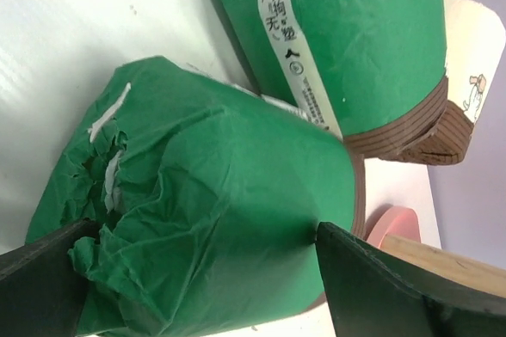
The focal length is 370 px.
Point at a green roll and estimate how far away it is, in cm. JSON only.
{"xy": [340, 34], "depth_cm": 17.5}
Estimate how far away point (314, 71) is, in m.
0.193
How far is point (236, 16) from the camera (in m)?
0.202
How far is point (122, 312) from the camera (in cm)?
12.4
